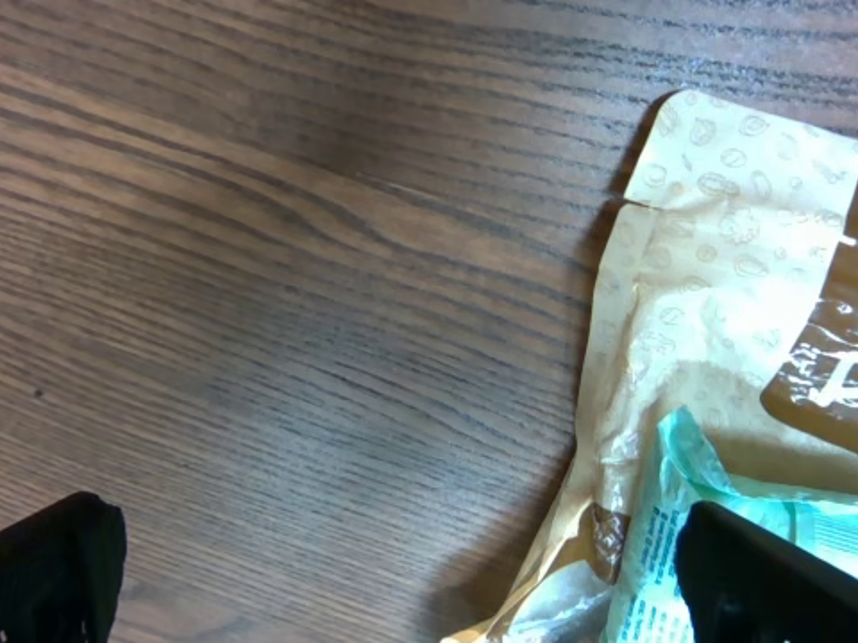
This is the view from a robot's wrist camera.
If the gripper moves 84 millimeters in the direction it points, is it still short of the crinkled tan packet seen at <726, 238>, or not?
No

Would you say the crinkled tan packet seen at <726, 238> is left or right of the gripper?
Right

